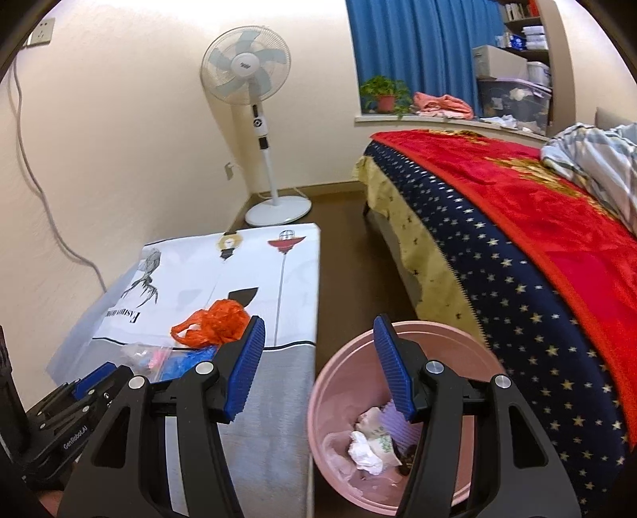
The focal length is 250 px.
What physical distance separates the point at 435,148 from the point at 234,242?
594 mm

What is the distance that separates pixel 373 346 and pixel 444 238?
0.212 meters

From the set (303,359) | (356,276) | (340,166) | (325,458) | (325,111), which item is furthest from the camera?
(340,166)

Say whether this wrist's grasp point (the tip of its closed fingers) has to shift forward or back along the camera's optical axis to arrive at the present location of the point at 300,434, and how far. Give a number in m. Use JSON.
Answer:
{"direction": "forward", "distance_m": 0.076}

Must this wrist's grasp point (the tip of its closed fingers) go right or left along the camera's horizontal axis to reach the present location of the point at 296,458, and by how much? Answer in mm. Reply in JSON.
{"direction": "left", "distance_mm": 23}

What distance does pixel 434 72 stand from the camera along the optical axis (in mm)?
1480

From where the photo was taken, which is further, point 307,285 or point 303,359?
point 307,285

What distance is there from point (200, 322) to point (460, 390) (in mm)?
337

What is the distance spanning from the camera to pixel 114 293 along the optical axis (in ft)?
1.397

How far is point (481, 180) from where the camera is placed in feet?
1.165

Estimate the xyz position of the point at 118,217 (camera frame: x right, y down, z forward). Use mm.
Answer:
(-504, -111, 456)

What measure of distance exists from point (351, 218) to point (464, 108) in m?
1.156

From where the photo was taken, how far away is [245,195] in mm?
1480

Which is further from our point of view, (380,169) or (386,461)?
(380,169)

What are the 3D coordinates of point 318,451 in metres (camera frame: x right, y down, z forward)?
(0.000, 0.192, 0.194)

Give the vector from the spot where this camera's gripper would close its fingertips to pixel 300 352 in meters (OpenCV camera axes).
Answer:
(-0.022, 0.075, 0.160)

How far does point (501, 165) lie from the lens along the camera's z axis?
44.8 cm

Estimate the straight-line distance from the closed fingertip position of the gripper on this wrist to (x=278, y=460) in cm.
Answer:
17.3

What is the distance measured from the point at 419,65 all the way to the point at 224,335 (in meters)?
2.382

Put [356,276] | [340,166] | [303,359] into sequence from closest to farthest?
[303,359]
[356,276]
[340,166]

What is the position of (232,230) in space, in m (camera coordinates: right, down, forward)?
(-0.448, -0.167, 1.220)

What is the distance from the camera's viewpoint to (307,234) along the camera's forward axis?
0.512 metres

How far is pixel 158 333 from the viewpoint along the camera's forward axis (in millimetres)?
341

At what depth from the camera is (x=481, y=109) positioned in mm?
1608

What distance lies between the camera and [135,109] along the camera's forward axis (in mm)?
464

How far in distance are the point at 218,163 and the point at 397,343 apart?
4.104ft

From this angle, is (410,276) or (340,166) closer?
(410,276)
